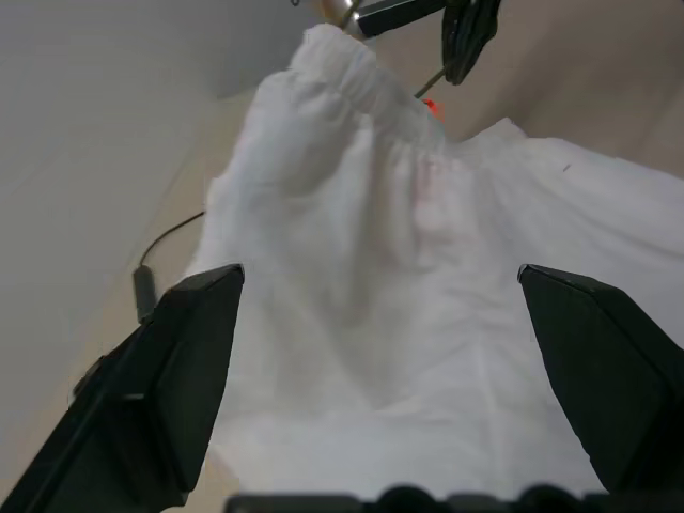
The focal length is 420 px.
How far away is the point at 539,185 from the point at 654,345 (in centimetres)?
32.5

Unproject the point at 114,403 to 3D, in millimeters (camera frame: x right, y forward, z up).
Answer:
(-31, 58, -20)

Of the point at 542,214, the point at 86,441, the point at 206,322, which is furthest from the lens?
the point at 542,214

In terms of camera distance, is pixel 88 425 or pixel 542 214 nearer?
pixel 88 425

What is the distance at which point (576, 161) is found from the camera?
0.352m

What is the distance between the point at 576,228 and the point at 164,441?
335mm

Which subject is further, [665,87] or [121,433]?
[665,87]

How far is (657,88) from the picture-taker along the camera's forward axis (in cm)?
36.3

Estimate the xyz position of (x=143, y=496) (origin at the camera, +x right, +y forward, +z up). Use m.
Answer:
(-0.031, 0.066, -0.038)

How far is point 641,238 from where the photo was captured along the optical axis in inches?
11.51

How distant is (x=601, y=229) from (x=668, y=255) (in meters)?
0.046

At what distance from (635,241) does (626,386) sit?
0.926ft

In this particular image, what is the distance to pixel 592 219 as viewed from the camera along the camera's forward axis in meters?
0.317

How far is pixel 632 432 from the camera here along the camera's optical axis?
6.6cm

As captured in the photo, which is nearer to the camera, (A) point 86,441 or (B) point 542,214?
(A) point 86,441

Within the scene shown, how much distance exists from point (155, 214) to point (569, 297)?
73.8 cm

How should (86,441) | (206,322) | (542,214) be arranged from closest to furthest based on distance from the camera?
(86,441) < (206,322) < (542,214)

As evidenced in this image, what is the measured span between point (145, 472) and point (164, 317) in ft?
0.079

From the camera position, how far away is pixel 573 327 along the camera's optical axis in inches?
3.21

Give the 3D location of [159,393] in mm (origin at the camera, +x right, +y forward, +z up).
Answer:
(-26, 61, -20)

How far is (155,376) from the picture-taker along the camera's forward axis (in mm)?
61

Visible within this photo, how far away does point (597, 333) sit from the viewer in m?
0.074

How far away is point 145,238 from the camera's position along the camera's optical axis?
2.275 ft
